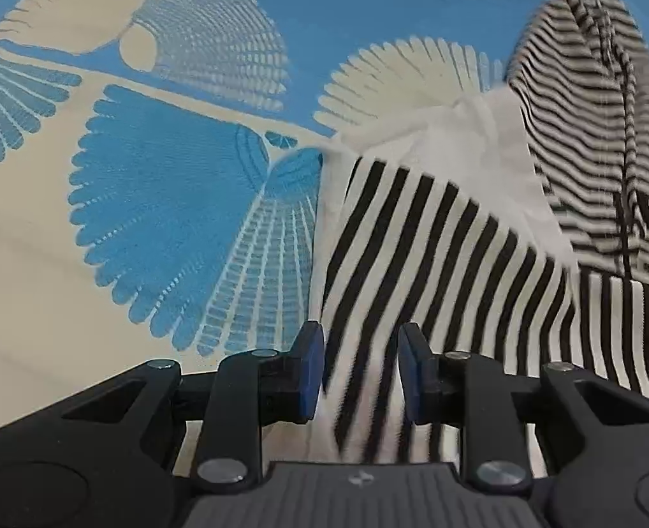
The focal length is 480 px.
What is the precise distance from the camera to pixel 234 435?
0.073 metres

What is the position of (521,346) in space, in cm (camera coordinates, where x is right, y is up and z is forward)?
(11.5, -5.1, 25.9)

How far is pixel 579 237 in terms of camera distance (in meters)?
0.309

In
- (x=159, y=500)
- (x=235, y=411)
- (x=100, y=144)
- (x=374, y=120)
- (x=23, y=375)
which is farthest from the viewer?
(x=374, y=120)

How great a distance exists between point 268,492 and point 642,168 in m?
0.417

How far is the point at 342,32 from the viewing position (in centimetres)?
36.0

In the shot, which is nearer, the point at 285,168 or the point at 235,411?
the point at 235,411

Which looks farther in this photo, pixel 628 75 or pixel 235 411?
pixel 628 75

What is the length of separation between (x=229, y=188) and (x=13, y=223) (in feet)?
0.467

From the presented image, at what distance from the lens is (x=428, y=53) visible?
370 mm

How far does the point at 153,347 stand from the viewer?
23.9 centimetres

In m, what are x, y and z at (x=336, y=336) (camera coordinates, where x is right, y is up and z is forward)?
(0.006, -0.038, 0.244)

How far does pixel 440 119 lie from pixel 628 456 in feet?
0.997

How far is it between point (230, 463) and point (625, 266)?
335mm

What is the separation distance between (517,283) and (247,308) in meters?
0.159

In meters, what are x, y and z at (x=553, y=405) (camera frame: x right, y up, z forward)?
(0.044, -0.029, 0.082)

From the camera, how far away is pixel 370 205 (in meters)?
0.274

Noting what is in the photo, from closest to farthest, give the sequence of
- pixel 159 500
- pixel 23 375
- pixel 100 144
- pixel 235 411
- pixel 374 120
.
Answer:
pixel 159 500 < pixel 235 411 < pixel 23 375 < pixel 100 144 < pixel 374 120

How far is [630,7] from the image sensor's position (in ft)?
1.645

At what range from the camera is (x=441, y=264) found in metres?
0.266

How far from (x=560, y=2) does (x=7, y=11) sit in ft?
1.797

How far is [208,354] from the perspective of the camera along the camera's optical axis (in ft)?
0.801

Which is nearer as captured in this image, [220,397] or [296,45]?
[220,397]
